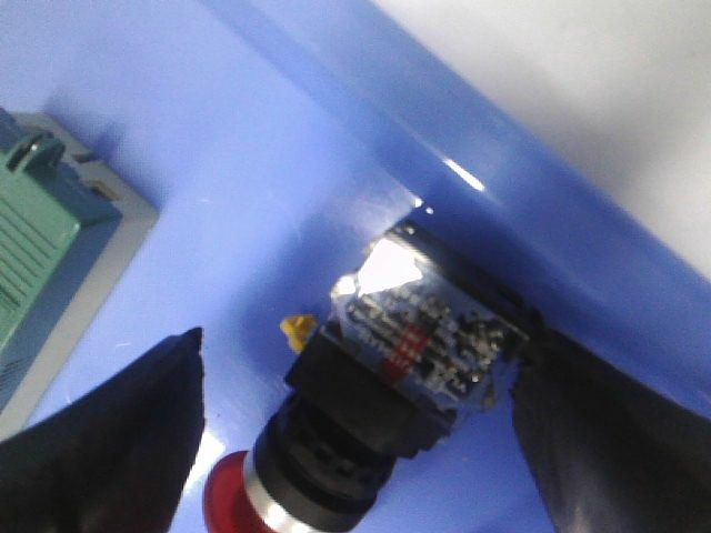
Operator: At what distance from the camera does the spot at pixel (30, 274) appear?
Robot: approximately 127 millimetres
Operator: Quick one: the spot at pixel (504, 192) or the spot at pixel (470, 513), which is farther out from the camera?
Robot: the spot at pixel (470, 513)
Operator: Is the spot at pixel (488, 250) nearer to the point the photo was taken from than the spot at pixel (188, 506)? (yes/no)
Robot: yes
